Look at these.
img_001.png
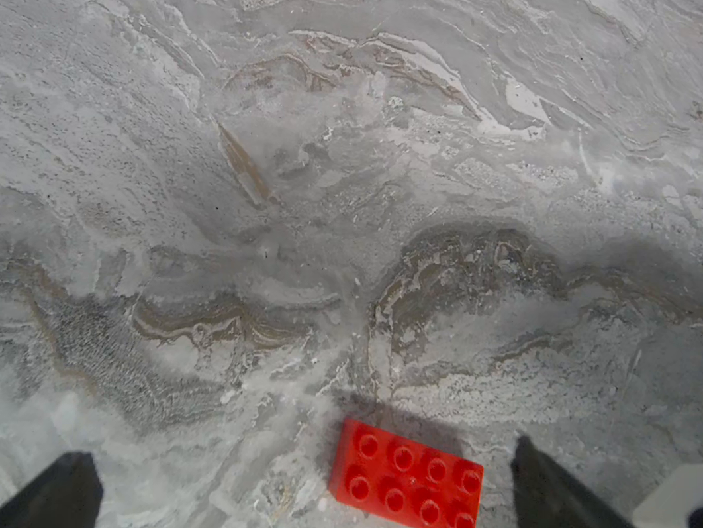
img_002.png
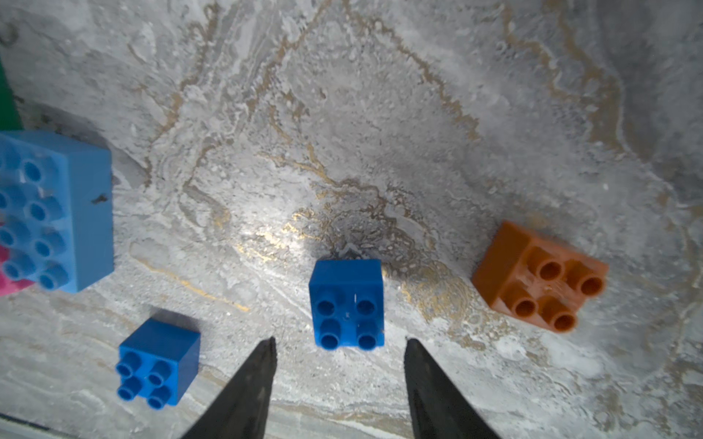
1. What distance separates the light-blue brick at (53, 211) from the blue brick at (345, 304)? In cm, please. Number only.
12.8
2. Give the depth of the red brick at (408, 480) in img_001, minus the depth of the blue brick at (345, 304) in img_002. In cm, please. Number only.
9.7
